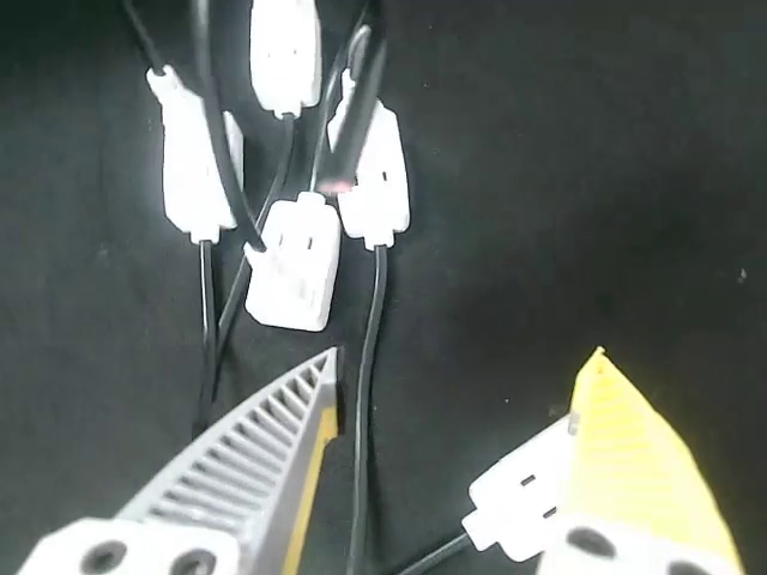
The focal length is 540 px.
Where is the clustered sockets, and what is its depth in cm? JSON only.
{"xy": [294, 256], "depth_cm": 21.1}
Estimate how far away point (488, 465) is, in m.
0.202
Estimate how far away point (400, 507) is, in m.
0.199
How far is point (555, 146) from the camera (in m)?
0.240
